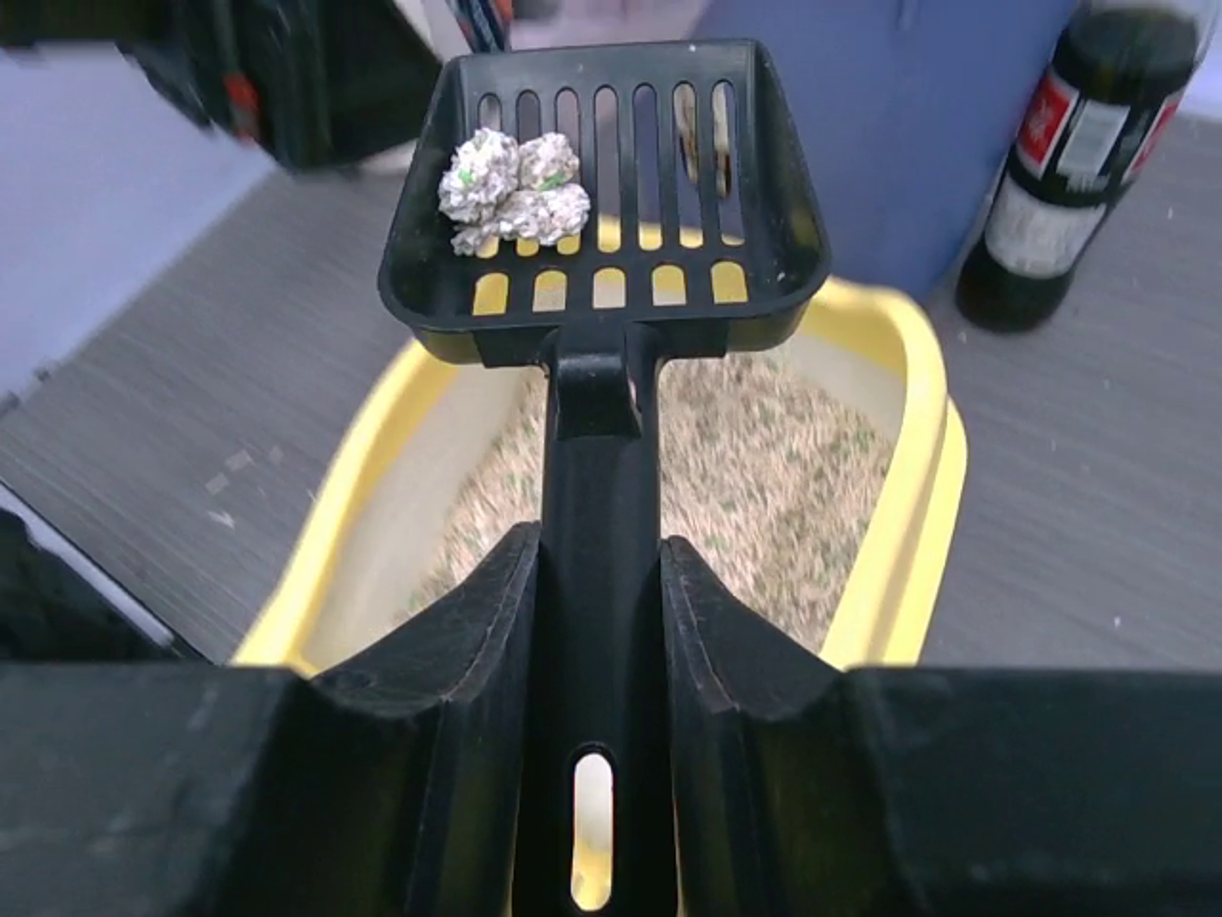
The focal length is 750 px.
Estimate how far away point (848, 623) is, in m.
0.27
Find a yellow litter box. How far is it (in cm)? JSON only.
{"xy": [434, 415], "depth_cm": 41.9}
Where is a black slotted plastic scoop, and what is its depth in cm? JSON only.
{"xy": [596, 696], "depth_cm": 11.4}
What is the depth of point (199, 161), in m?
0.68
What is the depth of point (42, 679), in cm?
3.4
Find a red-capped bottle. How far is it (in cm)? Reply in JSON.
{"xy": [1127, 58], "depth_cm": 32.5}
